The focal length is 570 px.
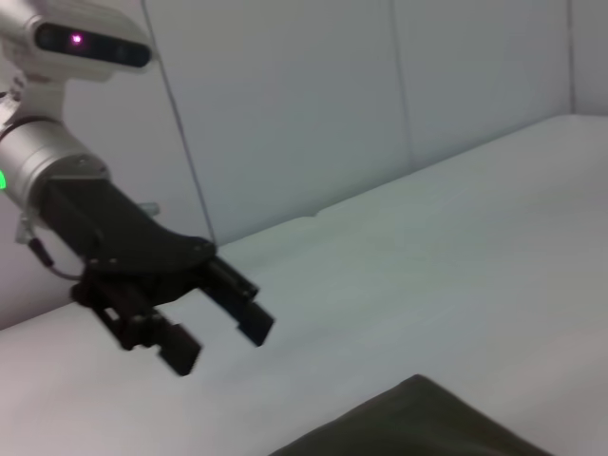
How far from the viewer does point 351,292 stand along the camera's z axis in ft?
2.107

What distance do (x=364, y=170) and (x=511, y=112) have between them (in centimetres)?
32.6

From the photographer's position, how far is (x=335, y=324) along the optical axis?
0.583 m

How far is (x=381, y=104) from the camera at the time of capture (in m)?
0.957

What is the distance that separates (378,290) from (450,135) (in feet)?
1.637

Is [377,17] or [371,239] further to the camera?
[377,17]

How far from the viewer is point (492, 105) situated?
1.058 m

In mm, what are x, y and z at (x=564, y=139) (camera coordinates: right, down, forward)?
(441, -158, 1004)

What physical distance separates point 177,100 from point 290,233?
0.816 ft

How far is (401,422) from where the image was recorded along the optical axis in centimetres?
43.1

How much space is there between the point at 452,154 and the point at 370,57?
245mm

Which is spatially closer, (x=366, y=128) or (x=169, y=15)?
(x=169, y=15)

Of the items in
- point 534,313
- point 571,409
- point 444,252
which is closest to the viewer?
point 571,409

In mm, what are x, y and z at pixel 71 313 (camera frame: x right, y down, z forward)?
(-311, 108, 760)

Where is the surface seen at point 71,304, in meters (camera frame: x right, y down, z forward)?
(-0.322, 0.101, 0.786)

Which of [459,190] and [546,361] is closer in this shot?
[546,361]

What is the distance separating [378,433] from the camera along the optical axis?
425 millimetres

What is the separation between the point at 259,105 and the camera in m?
0.868

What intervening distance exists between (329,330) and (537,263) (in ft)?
0.769

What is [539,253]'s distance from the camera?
0.638 metres

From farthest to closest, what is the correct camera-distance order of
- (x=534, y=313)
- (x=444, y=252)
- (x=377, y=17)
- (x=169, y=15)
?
1. (x=377, y=17)
2. (x=169, y=15)
3. (x=444, y=252)
4. (x=534, y=313)

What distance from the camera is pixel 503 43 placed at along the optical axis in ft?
3.385

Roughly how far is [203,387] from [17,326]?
366 mm
